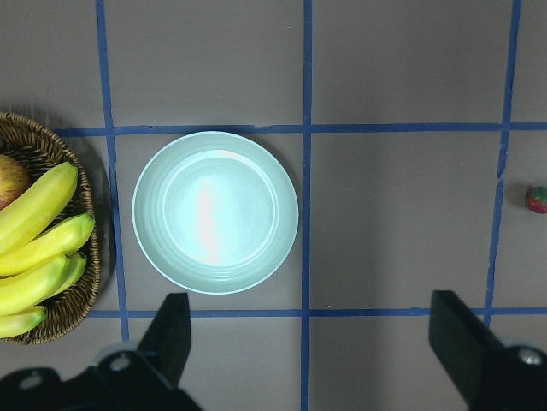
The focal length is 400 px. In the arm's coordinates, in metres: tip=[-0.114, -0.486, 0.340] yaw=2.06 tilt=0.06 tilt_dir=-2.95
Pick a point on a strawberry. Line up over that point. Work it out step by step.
Strawberry: pixel (532, 196)
Where the gripper would land: (292, 195)
Offset right in the picture ~ 0.288 m
Offset up in the picture ~ -0.007 m
Picture right, in the arm's axes = (cos(yaw), sin(yaw)) = (cos(2.06), sin(2.06)) = (-0.470, 0.883)
Picture up, in the arm's axes = (-sin(yaw), cos(yaw)) = (-0.883, -0.470)
Move = offset right * picture right + offset up * picture up = 0.288 * (-0.470, 0.883) + (-0.007) * (-0.883, -0.470) = (-0.129, 0.258) m
Goal = tip + move = (-0.114, -0.486) + (-0.129, 0.258) = (-0.243, -0.228) m
Length of the move = sqrt((-0.129)**2 + 0.258**2) = 0.288 m
Lined up already (within 0.02 m)? 0.288 >= 0.02, so no
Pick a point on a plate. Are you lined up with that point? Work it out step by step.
Plate: pixel (215, 207)
Where the gripper would land: (292, 195)
Offset right in the picture ~ -0.094 m
Offset up in the picture ~ -0.015 m
Picture right, in the arm's axes = (cos(yaw), sin(yaw)) = (cos(2.06), sin(2.06)) = (-0.470, 0.883)
Picture up, in the arm's axes = (-sin(yaw), cos(yaw)) = (-0.883, -0.470)
Move = offset right * picture right + offset up * picture up = -0.094 * (-0.470, 0.883) + (-0.015) * (-0.883, -0.470) = (0.057, -0.076) m
Goal = tip + move = (-0.114, -0.486) + (0.057, -0.076) = (-0.057, -0.562) m
Length of the move = sqrt(0.057**2 + (-0.076)**2) = 0.095 m
Lined up (within 0.02 m)? 0.095 >= 0.02, so no
